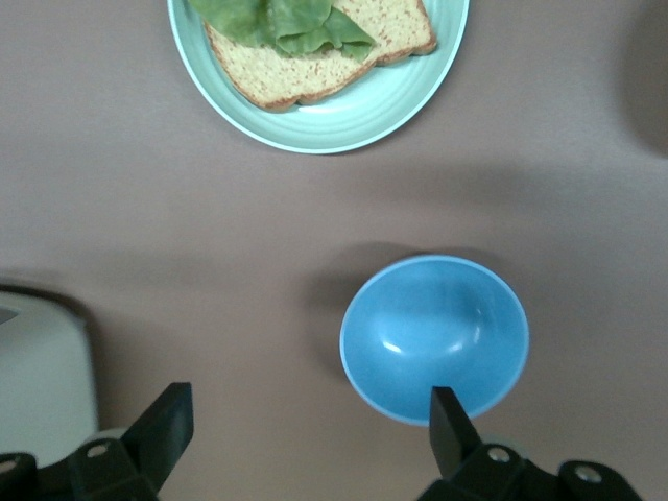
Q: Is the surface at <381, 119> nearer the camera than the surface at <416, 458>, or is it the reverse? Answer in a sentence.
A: Comparing the surface at <381, 119> with the surface at <416, 458>, the nearer to the camera is the surface at <381, 119>.
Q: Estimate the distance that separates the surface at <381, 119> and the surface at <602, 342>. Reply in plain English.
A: Straight-line distance, the surface at <381, 119> to the surface at <602, 342>: 27 cm.
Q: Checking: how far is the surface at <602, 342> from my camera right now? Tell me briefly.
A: The surface at <602, 342> sits 34 cm from the camera.
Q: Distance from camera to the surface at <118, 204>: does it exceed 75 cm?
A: no
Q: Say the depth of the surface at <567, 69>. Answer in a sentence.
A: The photo places the surface at <567, 69> at a depth of 29 cm.
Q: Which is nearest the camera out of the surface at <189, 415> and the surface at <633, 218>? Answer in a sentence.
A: Out of the surface at <189, 415> and the surface at <633, 218>, closest to the camera is the surface at <189, 415>.
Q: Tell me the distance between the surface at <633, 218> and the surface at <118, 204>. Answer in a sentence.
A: Going straight from the surface at <633, 218> to the surface at <118, 204> covers 41 cm.
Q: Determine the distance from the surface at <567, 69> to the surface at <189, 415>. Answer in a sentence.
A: From the surface at <567, 69> to the surface at <189, 415> it is 33 cm.
